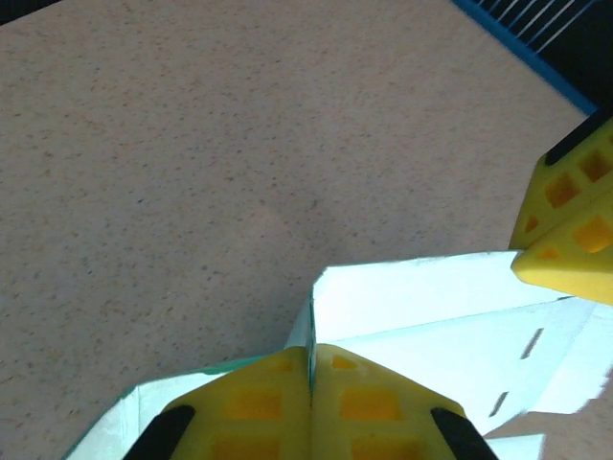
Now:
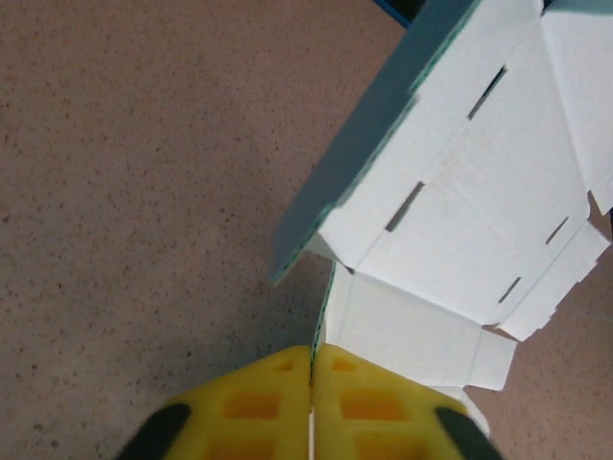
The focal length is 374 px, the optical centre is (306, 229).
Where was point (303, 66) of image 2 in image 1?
[316, 75]
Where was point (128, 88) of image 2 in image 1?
[114, 130]
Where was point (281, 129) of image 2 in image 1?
[281, 161]
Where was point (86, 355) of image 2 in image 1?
[51, 438]
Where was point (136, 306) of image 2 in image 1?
[105, 383]
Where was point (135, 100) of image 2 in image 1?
[120, 143]
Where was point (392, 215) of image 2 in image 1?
hidden
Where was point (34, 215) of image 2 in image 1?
[8, 288]
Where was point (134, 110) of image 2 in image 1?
[118, 156]
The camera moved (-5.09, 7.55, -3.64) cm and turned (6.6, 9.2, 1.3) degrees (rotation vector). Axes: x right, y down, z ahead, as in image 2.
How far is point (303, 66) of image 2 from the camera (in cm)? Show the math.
Same point in image 1: (316, 75)
Lens distortion: small
Without the rotation = (316, 75) rotated by (-6.6, -9.2, -1.3) degrees = (253, 123)
Disparity in y = 123 − 66 = 57 px
Pixels from centre = 123 − 229 = -106 px
Depth = (focal length × move down − pixels from centre × move ahead) / disparity = (374 × 7.55 − (-106) × (-3.64)) / 57 = (2823.7 − 385.84) / 57 = 2437.86 / 57 = 42.8 cm
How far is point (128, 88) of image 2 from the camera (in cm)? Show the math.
Same point in image 1: (114, 130)
Lens distortion: small
Without the rotation = (114, 130) rotated by (-6.6, -9.2, -1.3) degrees = (35, 173)
Disparity in x = 35 − 128 = -93 px
Pixels from centre = 35 − 306 = -271 px
Depth = (focal length × move right − pixels from centre × move ahead) / disparity = (374 × (-5.09) − (-271) × (-3.64)) / (-93) = (-1903.66 − 986.44) / (-93) = -2890.1 / (-93) = 31.1 cm
